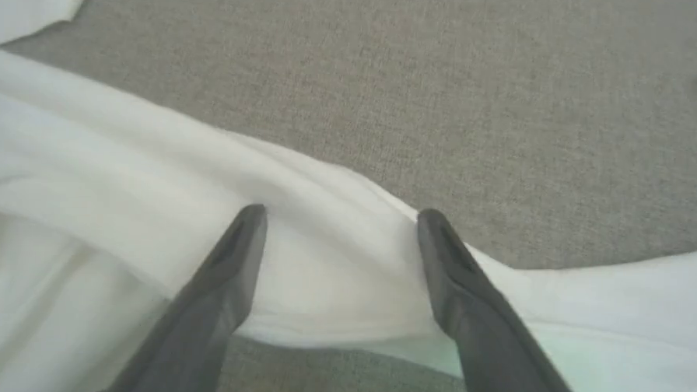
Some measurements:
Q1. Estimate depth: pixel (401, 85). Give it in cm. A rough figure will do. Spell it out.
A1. Seventeen centimetres.

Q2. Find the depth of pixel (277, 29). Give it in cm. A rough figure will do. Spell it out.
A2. Eighteen centimetres.

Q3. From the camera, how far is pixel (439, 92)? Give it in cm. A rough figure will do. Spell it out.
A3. Seventeen centimetres.

